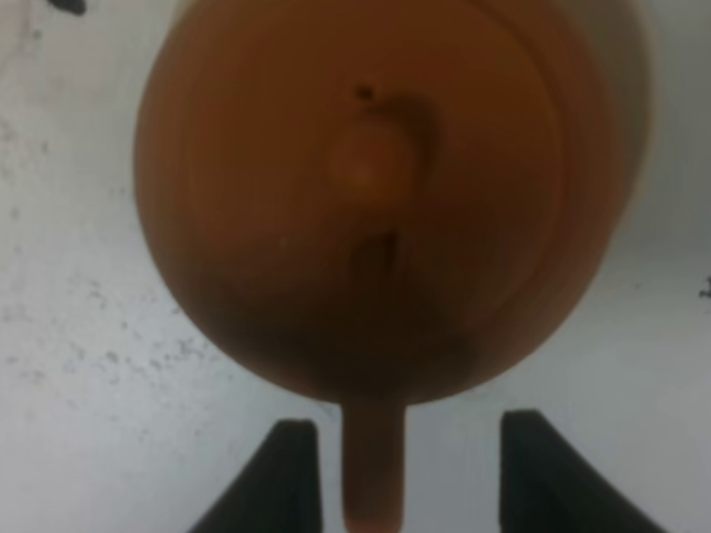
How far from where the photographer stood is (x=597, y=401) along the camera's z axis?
0.192 m

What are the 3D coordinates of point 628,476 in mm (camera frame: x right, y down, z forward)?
(69, 53, 196)

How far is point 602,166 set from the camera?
0.402 feet

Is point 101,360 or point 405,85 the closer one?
point 405,85

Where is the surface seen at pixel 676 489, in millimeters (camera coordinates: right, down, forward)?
(80, 56, 195)

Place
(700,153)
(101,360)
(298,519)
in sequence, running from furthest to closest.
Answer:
(101,360)
(700,153)
(298,519)

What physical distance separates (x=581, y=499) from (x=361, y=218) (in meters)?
0.050

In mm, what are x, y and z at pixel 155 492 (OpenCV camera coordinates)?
(-52, 59, 207)

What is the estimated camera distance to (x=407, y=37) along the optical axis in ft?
0.377

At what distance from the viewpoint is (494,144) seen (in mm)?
115

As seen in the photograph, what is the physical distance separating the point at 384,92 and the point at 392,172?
1.2 cm

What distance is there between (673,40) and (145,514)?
0.175 m

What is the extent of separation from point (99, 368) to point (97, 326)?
1.1cm

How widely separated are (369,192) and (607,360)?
102 mm

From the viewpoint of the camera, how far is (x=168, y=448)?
8.02 inches

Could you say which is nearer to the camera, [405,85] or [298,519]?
[298,519]

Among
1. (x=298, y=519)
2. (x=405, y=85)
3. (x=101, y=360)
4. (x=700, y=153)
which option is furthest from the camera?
(x=101, y=360)

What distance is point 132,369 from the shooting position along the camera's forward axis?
20.0 cm

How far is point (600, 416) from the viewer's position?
0.632ft

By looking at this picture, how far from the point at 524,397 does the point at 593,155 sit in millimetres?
88

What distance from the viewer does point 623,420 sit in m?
0.192

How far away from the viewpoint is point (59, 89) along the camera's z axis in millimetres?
186

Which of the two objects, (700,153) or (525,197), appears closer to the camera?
(525,197)
